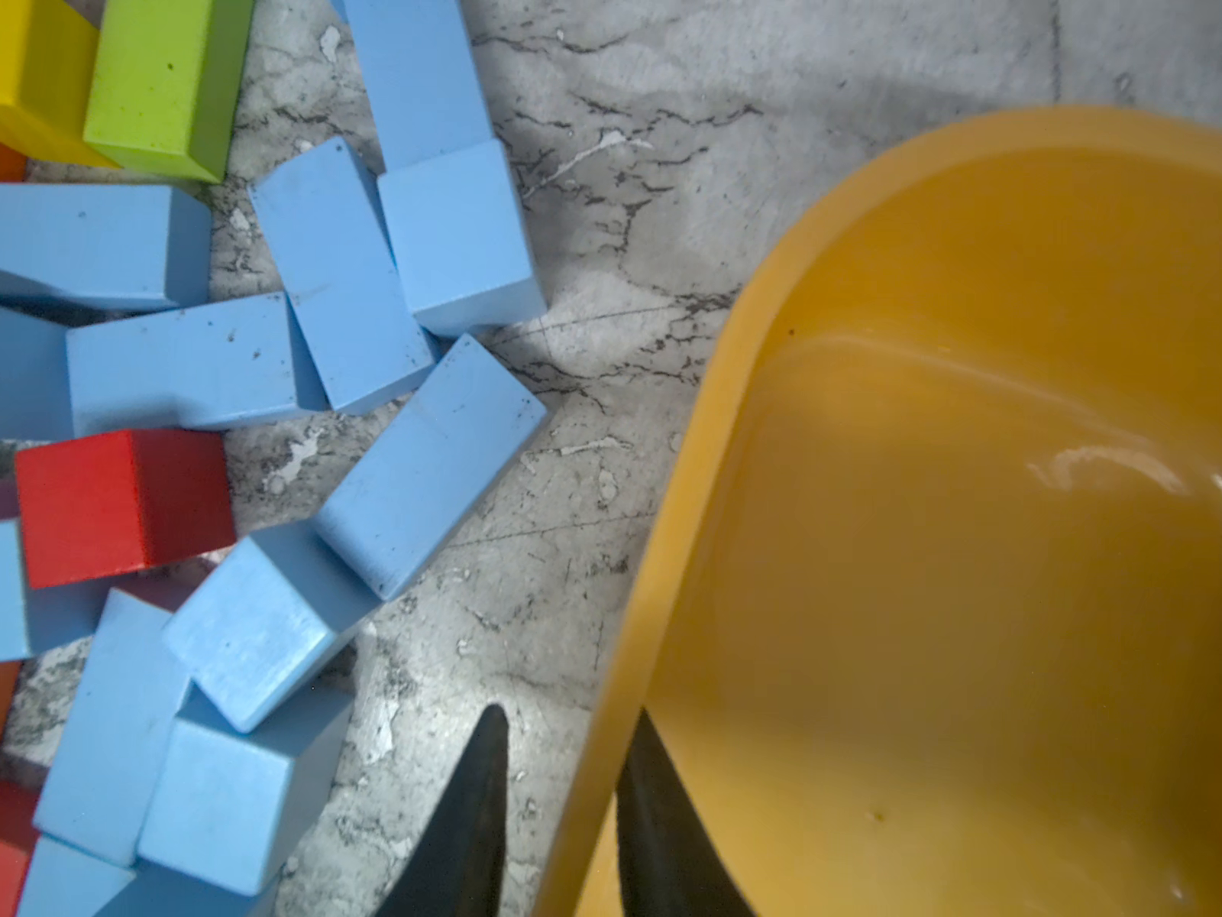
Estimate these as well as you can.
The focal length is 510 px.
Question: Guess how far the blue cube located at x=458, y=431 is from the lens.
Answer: It's about 12.7 centimeters away.

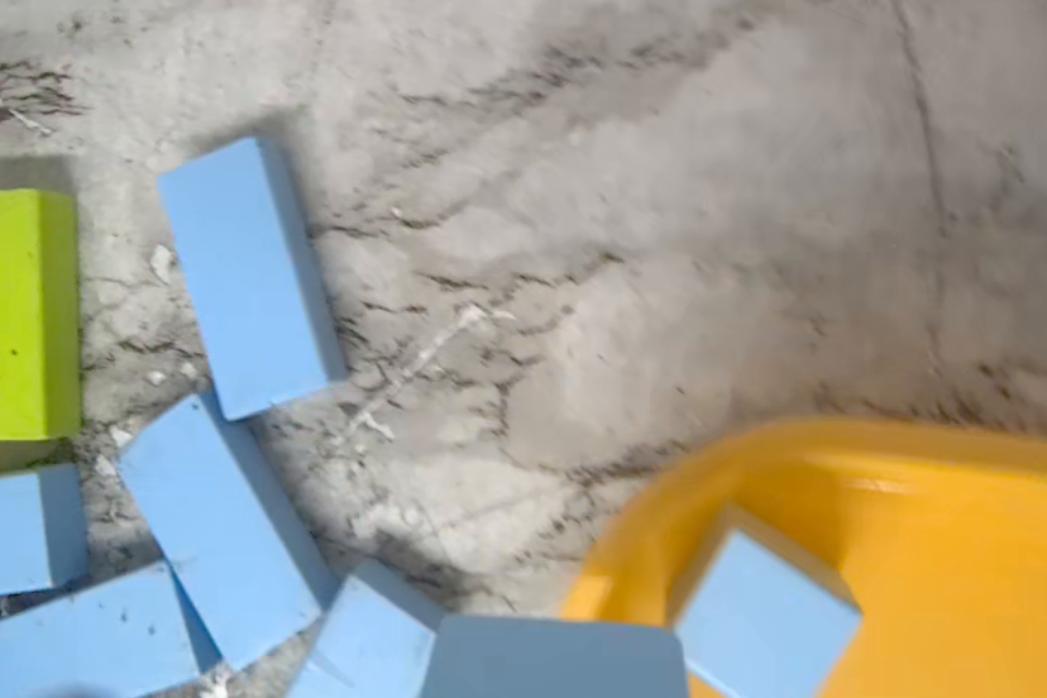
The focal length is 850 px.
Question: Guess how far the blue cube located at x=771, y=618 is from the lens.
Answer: It's about 17.3 centimeters away.

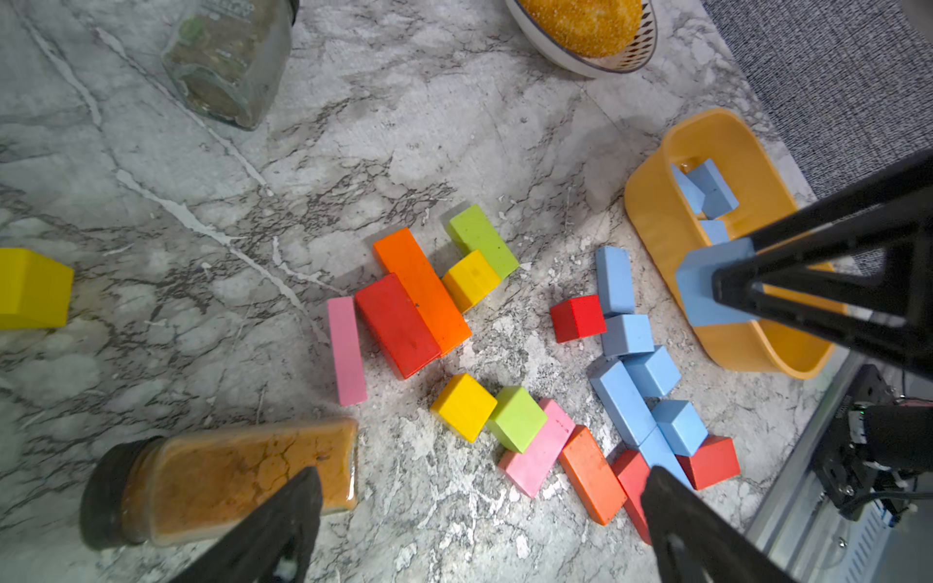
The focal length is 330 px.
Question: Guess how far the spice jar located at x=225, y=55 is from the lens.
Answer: It's about 19.1 centimeters away.

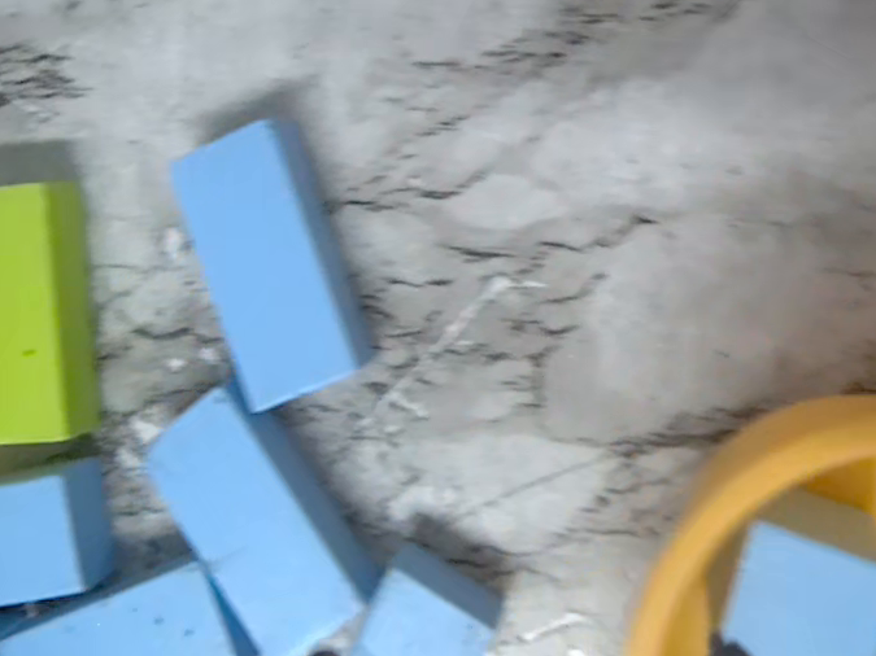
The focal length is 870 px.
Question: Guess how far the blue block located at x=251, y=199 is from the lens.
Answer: It's about 20.8 centimeters away.

